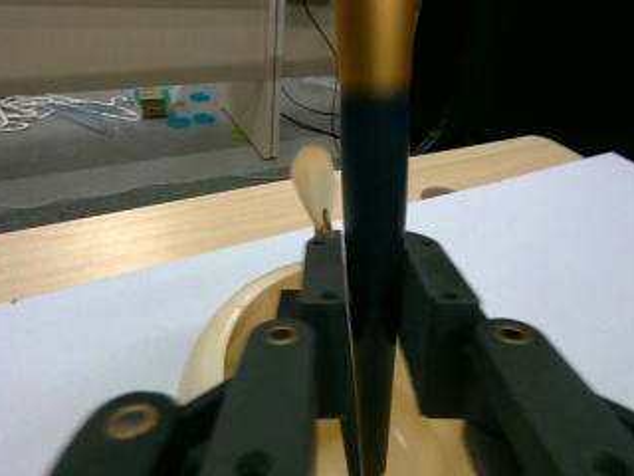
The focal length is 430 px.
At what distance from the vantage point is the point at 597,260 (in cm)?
33.1

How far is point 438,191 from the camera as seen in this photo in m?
0.424

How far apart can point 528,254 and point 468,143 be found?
111.7 centimetres

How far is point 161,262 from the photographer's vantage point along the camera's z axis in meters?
0.316

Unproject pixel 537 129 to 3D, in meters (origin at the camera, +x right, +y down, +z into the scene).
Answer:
(0.580, -0.283, 1.099)

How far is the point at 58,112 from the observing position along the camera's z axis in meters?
1.904

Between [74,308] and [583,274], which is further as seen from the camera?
[583,274]

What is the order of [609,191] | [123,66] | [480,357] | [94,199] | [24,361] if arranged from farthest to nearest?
1. [94,199]
2. [123,66]
3. [609,191]
4. [24,361]
5. [480,357]

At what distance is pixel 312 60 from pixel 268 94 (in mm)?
201

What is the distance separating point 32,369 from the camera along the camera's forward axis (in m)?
0.220

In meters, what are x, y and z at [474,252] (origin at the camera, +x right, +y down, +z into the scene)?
(0.121, 0.011, 0.325)

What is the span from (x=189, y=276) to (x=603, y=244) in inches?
12.93

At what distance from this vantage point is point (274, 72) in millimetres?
1541

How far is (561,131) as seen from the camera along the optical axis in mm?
1034

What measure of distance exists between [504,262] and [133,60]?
136.4 cm

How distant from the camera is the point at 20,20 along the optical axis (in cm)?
116.0

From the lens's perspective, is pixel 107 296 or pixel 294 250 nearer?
pixel 107 296
